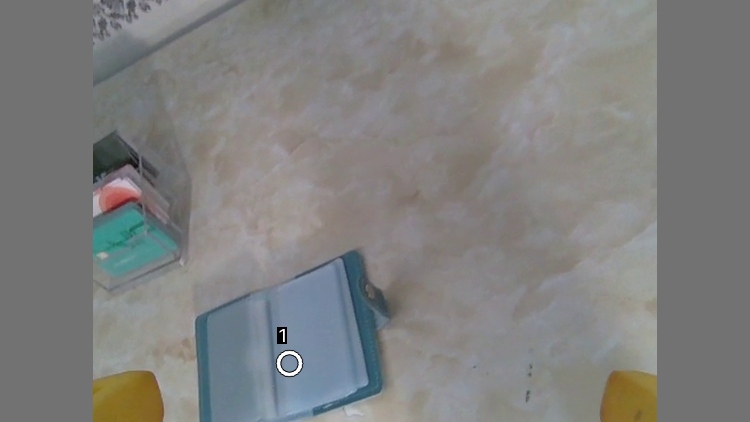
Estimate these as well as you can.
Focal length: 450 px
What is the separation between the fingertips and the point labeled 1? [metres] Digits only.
0.242
